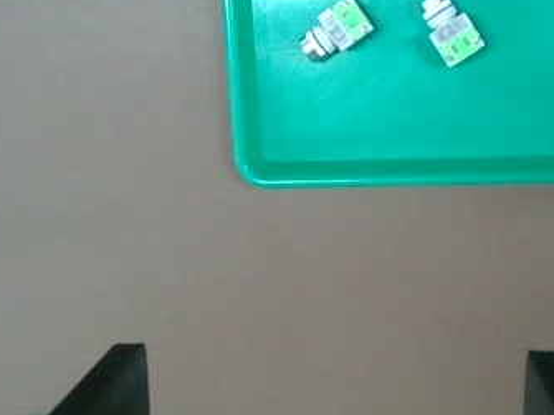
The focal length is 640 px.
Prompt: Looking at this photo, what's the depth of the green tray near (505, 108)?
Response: 560 millimetres

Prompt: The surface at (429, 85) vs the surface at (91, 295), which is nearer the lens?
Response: the surface at (429, 85)

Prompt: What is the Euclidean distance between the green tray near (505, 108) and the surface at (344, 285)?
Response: 232 millimetres

